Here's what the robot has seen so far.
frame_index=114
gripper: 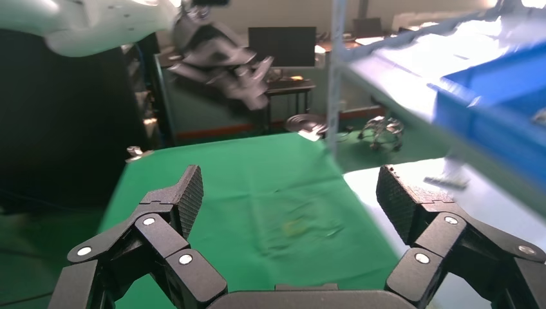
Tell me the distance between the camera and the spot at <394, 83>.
about 59.6 cm
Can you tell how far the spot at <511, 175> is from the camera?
about 32.5 cm
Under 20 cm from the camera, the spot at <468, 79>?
no
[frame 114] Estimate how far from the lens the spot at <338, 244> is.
about 60.6 cm
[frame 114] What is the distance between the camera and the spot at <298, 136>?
about 103.3 cm
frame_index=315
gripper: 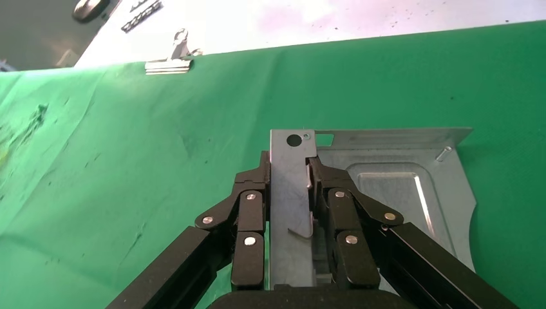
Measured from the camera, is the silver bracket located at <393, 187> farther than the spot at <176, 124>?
no
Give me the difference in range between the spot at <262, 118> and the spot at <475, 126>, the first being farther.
about 6.7 cm
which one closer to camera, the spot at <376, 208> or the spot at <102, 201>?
the spot at <376, 208>
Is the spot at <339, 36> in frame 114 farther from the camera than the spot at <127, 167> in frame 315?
yes
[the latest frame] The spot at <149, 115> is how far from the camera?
about 29.6 cm
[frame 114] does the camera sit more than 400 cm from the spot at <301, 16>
no
